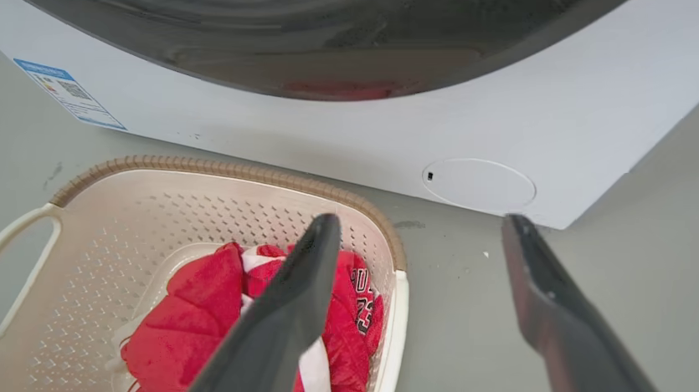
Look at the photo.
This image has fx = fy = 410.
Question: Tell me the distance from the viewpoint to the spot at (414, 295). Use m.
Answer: approx. 0.460 meters

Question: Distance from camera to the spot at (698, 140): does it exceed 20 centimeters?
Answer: yes

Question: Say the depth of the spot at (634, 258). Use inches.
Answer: approx. 17.3 inches

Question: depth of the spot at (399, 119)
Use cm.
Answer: approx. 35.8 centimeters

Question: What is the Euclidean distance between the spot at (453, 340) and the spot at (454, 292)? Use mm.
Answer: approx. 52 millimeters

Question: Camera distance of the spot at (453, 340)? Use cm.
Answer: approx. 43.0 centimeters

